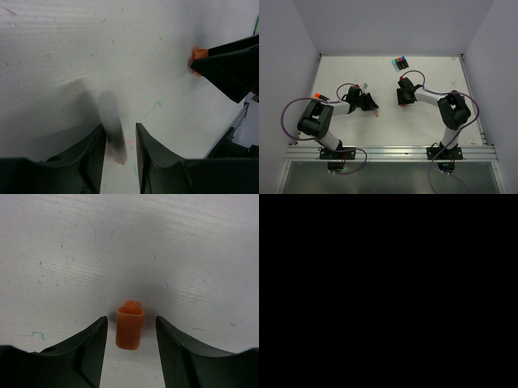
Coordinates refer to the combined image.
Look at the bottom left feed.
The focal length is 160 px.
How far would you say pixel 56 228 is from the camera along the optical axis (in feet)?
0.43

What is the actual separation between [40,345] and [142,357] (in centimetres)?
11.6

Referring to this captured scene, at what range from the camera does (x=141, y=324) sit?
0.14m

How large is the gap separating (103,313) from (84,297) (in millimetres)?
23

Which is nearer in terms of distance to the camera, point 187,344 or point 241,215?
point 187,344

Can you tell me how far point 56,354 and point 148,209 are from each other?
11.2cm

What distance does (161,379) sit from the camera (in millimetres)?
183

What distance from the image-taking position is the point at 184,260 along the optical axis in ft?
0.43

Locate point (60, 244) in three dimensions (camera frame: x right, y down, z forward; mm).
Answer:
(-62, -42, 135)

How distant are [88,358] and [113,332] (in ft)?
0.26

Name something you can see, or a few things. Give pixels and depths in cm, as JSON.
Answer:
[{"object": "table", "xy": [61, 242], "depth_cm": 13.4}]

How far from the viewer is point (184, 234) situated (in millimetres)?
124

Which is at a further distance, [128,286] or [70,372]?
[128,286]

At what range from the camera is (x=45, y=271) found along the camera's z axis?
14.5 cm

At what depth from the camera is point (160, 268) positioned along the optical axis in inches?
5.31

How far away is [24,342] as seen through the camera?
0.18 meters

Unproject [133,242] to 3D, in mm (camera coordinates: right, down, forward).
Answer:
(0, -42, 129)

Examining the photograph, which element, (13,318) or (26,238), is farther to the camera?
(13,318)
